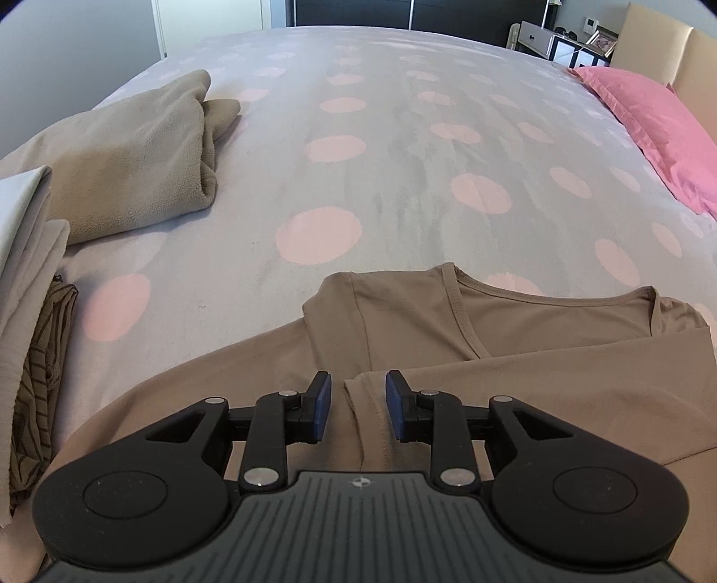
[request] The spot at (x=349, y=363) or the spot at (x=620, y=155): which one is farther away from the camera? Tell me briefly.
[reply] It would be the spot at (x=620, y=155).
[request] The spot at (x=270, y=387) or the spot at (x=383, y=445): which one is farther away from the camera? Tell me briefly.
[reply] It would be the spot at (x=270, y=387).
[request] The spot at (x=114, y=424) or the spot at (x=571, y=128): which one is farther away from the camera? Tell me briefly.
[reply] It would be the spot at (x=571, y=128).
